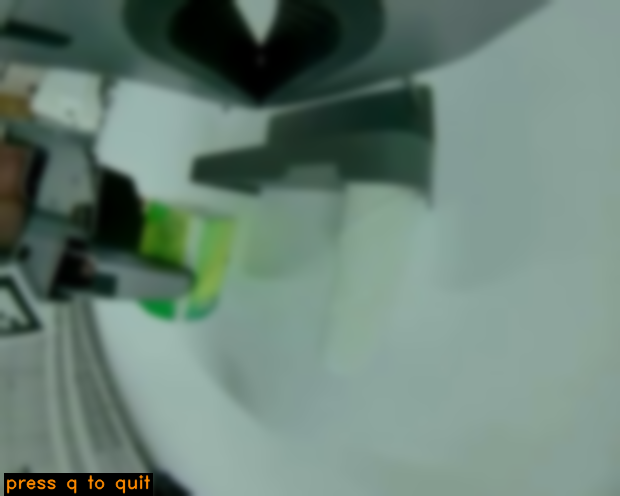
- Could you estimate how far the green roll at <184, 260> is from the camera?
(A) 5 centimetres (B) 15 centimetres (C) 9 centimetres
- (B)
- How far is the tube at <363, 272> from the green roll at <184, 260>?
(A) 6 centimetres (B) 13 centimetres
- (B)
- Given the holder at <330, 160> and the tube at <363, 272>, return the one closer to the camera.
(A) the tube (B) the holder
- (B)
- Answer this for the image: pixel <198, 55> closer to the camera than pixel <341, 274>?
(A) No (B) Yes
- (B)
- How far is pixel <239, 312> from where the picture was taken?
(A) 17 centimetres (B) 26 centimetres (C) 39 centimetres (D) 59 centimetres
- (B)
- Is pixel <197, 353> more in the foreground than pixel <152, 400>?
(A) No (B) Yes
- (B)
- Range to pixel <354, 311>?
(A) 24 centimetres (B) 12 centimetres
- (B)
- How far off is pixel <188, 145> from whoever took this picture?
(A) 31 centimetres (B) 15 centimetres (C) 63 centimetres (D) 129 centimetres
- (A)
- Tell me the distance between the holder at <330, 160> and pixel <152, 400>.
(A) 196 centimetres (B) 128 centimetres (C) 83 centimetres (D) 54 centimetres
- (C)
